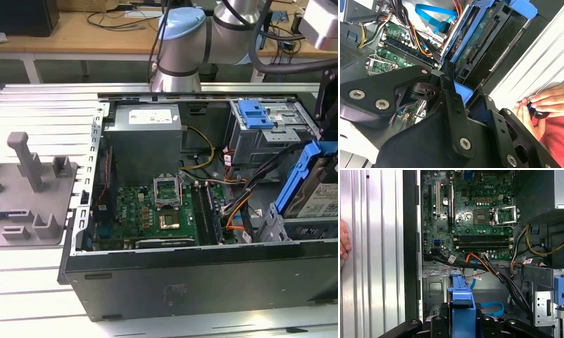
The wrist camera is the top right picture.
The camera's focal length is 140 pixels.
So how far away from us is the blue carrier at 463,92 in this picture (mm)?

About 127 millimetres

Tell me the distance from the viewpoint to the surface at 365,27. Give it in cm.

About 31.8 centimetres

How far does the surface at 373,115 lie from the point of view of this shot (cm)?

About 6.2 centimetres

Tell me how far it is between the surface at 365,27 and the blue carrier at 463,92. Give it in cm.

About 31.6 centimetres

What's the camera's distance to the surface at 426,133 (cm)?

About 7.0 centimetres

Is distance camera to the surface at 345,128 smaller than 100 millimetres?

Yes

